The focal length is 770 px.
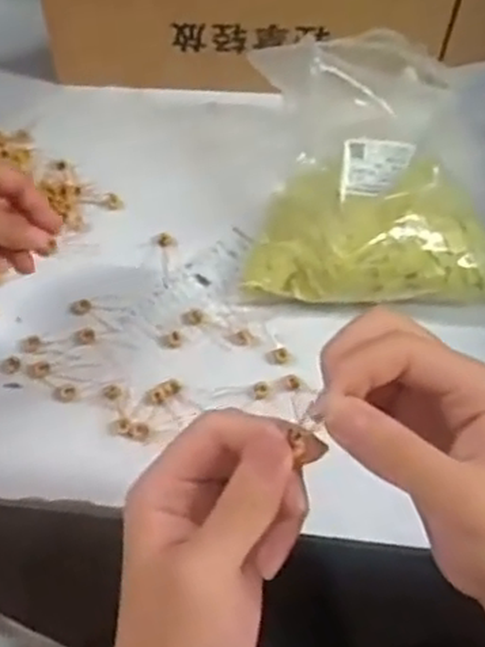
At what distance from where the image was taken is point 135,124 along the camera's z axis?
0.679 metres

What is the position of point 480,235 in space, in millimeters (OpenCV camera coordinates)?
(171, -65, 562)

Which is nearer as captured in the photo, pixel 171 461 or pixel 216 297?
pixel 171 461

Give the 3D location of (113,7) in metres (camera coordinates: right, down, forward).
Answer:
(-0.107, -0.262, 0.612)

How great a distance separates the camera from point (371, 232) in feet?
1.792

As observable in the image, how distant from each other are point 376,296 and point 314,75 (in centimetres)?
16.4

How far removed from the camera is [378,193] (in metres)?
0.527

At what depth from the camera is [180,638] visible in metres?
0.298

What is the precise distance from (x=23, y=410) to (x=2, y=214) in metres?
0.141

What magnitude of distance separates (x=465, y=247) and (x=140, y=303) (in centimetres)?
23.9

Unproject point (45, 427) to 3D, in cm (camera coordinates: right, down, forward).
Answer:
(-13.7, 7.1, 53.7)

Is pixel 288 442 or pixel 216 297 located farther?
pixel 216 297

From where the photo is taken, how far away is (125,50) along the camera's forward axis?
0.651 metres

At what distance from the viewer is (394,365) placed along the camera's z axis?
11.98 inches

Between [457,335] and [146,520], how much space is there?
0.330 metres

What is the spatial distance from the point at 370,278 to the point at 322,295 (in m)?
0.035

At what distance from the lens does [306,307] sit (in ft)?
1.845

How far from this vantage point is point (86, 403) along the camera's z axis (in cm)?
52.4

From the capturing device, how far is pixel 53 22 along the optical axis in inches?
24.67

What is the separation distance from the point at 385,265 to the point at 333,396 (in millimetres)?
250
